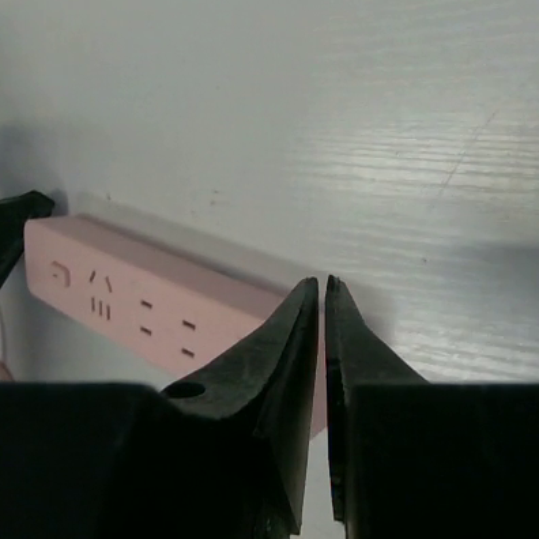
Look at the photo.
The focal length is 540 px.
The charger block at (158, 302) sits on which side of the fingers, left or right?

left

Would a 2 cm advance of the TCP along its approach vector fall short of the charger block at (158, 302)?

yes

